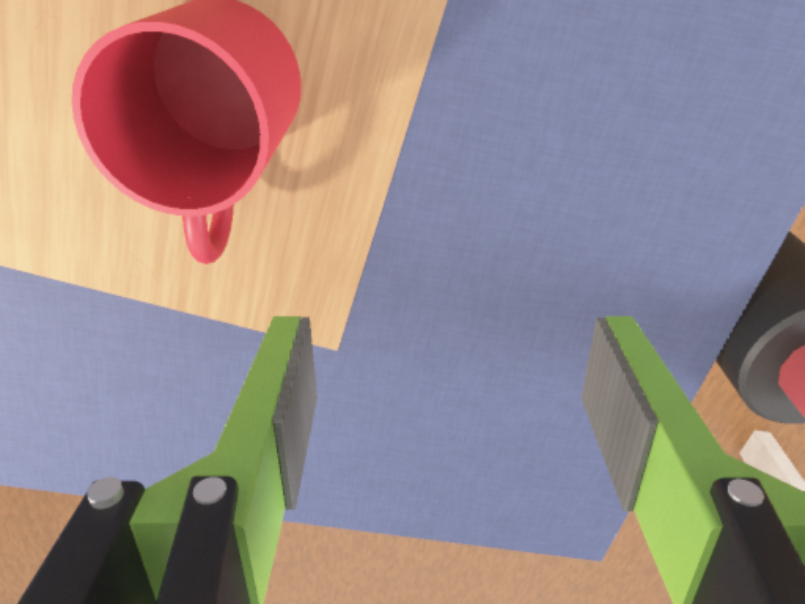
Q1. Before grasping, in my camera's picture, do I need to go up or down to point straight at the point at column 516, row 519?
A1. down

Q2. vertical gripper-frame offset to the mug?
A2. up: 10 mm

Q3. How much should the hand move in the plane normal to the approach direction to point right at the point at column 62, row 79?
A3. left: 175 mm / up: 23 mm

Q4. Along the direction of approach, how far does the point at column 62, row 79 lie ahead of the tips?
A4. 192 mm

Q5. What's the horizontal offset of the mug from the tool tip in this view?
A5. left: 116 mm

Q6. State whether the point at column 516, row 519 appears left or right of the gripper.
A6. right

Q7. Looking at the image, is the point at column 588, row 249 situated on the gripper's left or right?
A7. right

Q8. What's the distance to the mug from the camera position?
A8. 295 mm

